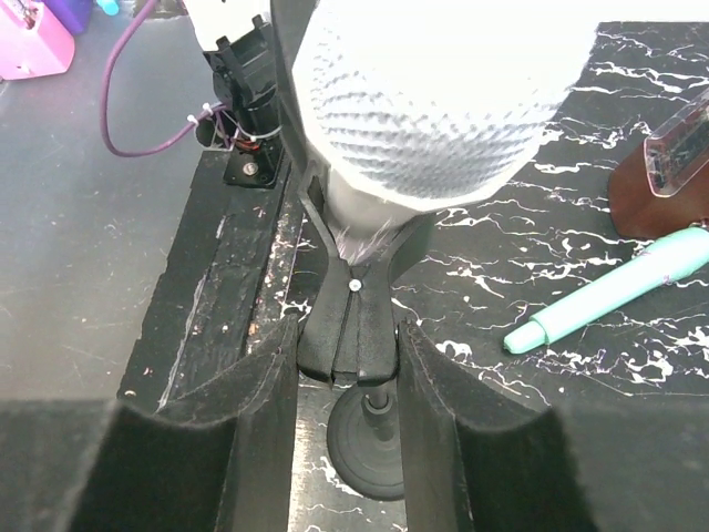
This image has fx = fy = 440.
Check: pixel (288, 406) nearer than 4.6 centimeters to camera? nope
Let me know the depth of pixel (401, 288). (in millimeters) 475 millimeters
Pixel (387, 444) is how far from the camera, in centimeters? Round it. 40 centimeters
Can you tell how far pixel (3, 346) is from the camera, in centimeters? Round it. 48 centimeters
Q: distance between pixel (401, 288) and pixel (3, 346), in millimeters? 451 millimeters
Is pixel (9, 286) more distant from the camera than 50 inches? nope
